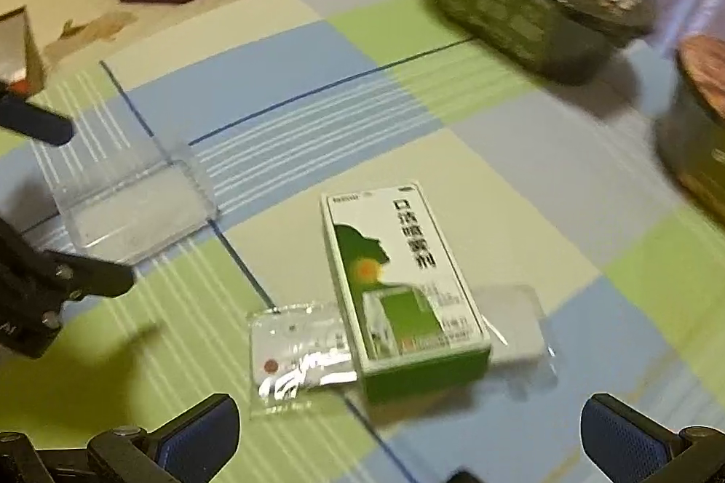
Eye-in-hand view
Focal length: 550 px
gripper aperture needed for the box near [415, 324] in cm?
=> 5.2 cm.
